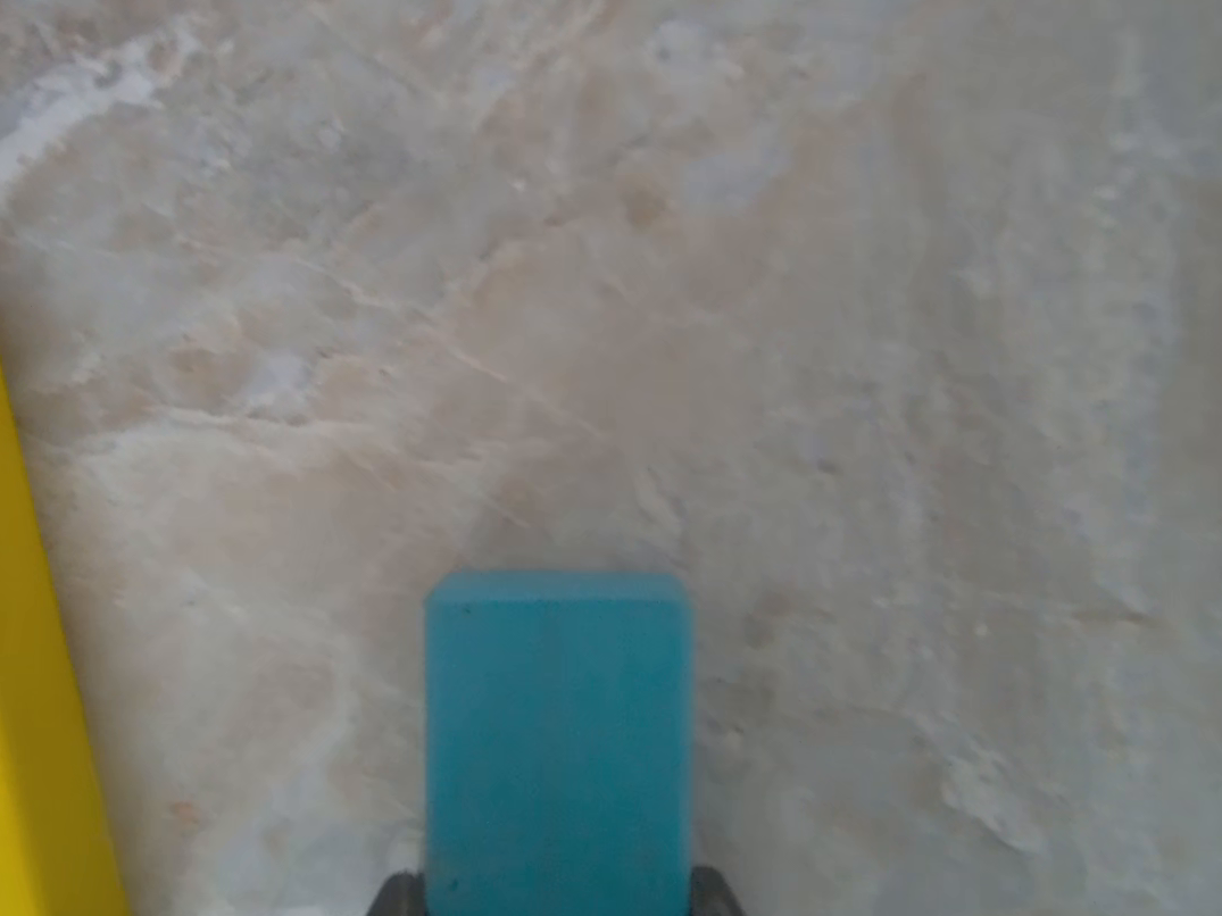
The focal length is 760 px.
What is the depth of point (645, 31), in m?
0.095
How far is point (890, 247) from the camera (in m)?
0.095
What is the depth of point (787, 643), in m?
0.097
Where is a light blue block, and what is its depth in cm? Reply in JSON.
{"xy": [560, 657], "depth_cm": 8.5}
